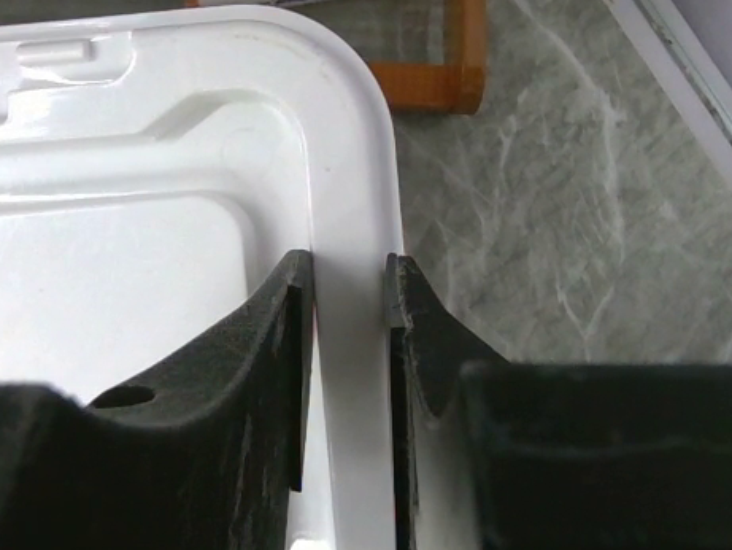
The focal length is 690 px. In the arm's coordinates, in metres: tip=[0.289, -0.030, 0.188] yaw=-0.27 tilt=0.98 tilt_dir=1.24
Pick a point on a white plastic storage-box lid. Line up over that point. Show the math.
White plastic storage-box lid: pixel (15, 182)
Where the gripper would land: (353, 273)
Error right in the picture ≈ -0.078 m
Error up in the picture ≈ 0.021 m
Picture right, in the arm's axes = (cos(yaw), sin(yaw)) = (cos(-0.27), sin(-0.27)) = (0.964, -0.267)
Picture up, in the arm's axes = (-sin(yaw), cos(yaw)) = (0.267, 0.964)
Move = error right × picture right + error up × picture up = -0.078 × (0.964, -0.267) + 0.021 × (0.267, 0.964) = (-0.070, 0.041) m
Goal = tip + move = (0.289, -0.030) + (-0.070, 0.041) = (0.219, 0.011) m
Distance to move = √((-0.070)² + 0.041²) = 0.081 m
Lined up before the move (within 0.02 m)? 0.081 ≥ 0.02, so no
